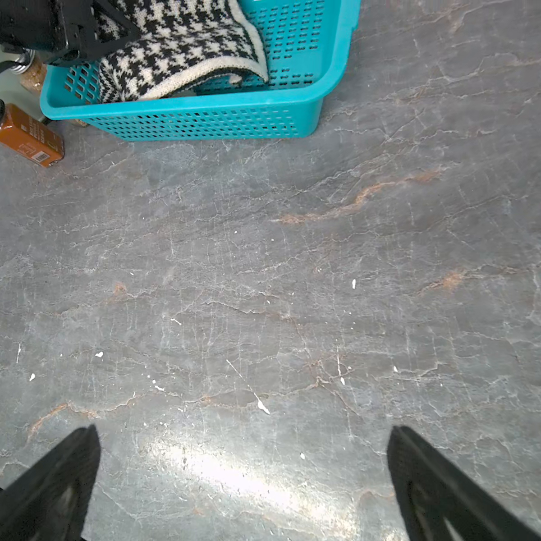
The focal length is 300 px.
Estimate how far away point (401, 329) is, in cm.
28.8
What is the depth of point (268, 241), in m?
0.348
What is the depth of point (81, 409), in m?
0.387
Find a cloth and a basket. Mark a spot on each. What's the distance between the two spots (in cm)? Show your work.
Cloth: pixel (199, 42), depth ≈ 35.3 cm
Basket: pixel (304, 29), depth ≈ 38.9 cm
Gap in the image plane ≈ 13.6 cm
Depth gap = 38.9 − 35.3 = 3.6 cm
Straight-line distance = √(gap in the image plane² + depth gap²) = √(13.6² + 3.6²) = 14.1 cm
